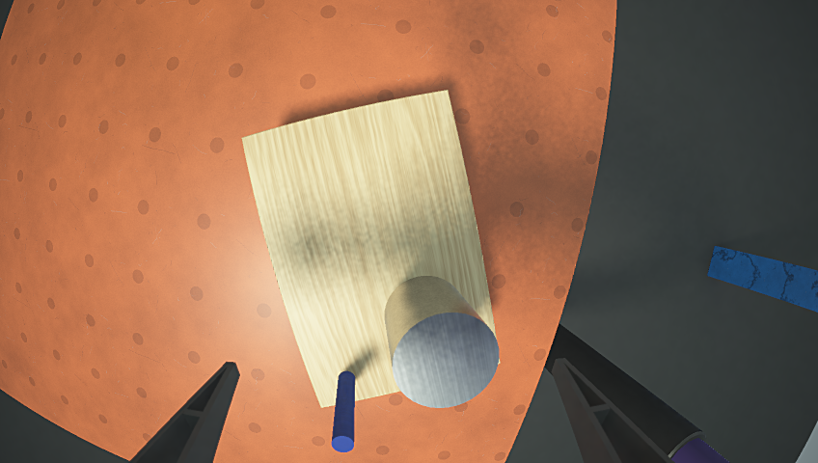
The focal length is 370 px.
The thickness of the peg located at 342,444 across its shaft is 1.0 centimetres.
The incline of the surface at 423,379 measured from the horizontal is 0 degrees.
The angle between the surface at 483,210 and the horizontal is 0 degrees.
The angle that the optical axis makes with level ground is 80 degrees.
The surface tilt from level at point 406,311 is 90 degrees.
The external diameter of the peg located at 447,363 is 4.5 centimetres.
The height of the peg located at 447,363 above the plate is 5.8 centimetres.
